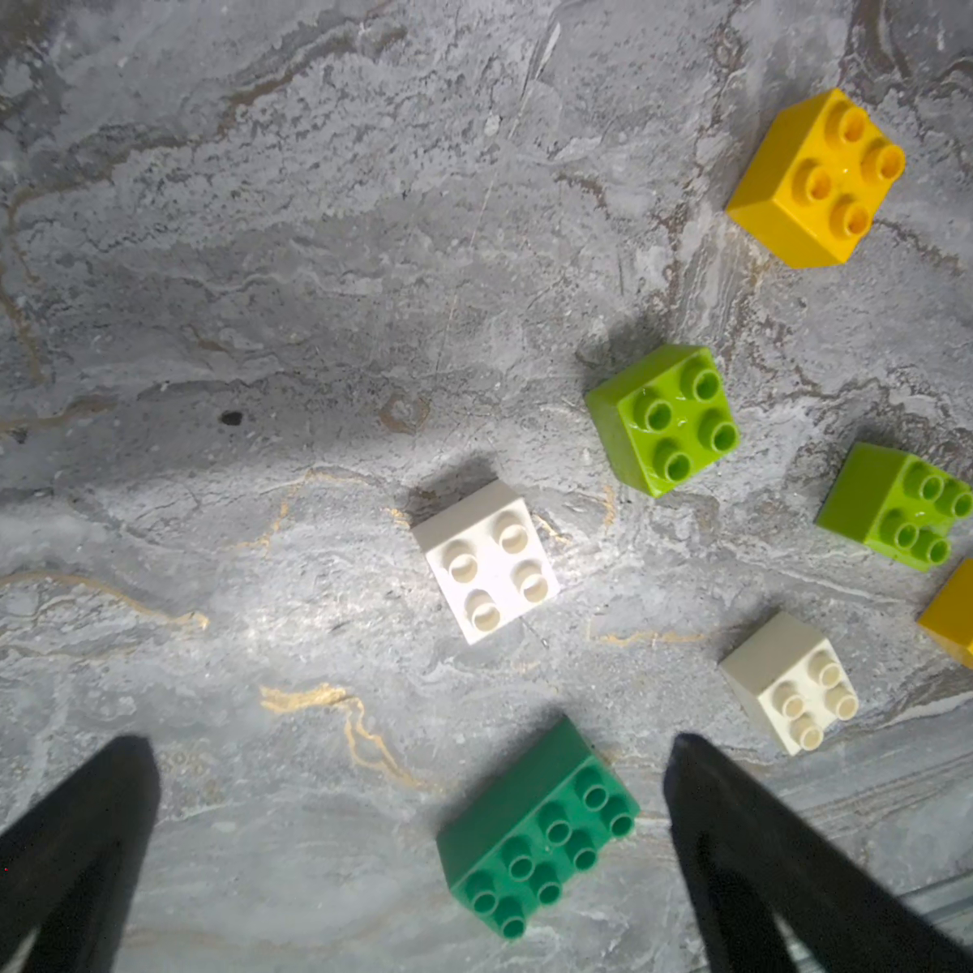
In the unaltered camera image, is the lime brick near x=658, y=410 to the right or left of the gripper?
A) left
B) right
Answer:
B
To decrease the gap between the lime brick near x=658, y=410 and the yellow brick near x=825, y=167 by moving only the lime brick near x=658, y=410, do I sweep it left or right in the image?
A) left
B) right
Answer:
B
